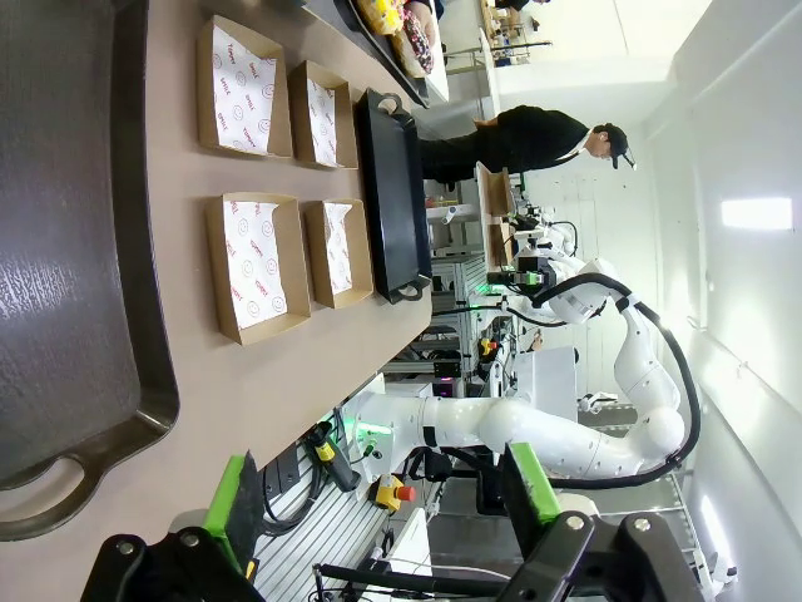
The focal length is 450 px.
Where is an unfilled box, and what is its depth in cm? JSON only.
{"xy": [257, 225], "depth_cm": 48.0}
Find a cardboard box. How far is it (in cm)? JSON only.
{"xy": [307, 69], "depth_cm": 55.5}
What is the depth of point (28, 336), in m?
0.23
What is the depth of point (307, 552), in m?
0.78
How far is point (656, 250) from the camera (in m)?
4.32
